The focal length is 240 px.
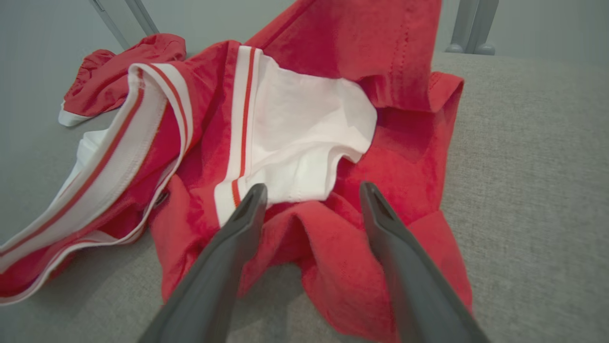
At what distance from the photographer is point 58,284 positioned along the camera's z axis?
0.157 metres

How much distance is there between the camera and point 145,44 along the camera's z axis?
0.409 meters

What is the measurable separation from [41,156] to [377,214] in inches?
16.31

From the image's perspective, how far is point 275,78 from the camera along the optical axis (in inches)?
5.96

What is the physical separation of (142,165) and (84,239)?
0.062m

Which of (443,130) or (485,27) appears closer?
(443,130)

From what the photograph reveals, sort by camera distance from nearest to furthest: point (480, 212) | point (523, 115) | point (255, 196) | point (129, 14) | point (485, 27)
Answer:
point (255, 196) → point (480, 212) → point (523, 115) → point (485, 27) → point (129, 14)

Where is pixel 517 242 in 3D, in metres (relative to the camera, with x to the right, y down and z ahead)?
(0.107, 0.036, 0.114)

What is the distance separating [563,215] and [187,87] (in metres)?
0.222

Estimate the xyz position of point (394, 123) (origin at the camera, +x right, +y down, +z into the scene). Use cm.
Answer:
(6.2, -3.3, 16.0)

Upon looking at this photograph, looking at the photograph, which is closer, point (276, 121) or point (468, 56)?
point (276, 121)

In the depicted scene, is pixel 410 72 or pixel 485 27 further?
pixel 485 27

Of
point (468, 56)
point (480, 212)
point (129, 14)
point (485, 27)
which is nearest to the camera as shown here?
point (480, 212)

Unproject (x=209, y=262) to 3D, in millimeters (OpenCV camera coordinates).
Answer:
(-28, 27, 68)

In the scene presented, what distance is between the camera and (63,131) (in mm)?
311

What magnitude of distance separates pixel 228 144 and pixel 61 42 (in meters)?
0.816

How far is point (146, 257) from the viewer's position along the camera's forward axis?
0.503 feet

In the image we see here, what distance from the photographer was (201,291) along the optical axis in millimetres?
61

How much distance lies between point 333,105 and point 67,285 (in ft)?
0.731

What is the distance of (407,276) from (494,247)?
0.083m

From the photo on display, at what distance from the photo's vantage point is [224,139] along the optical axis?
0.511 ft

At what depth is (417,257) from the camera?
2.74 inches

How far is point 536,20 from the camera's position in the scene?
0.415 m
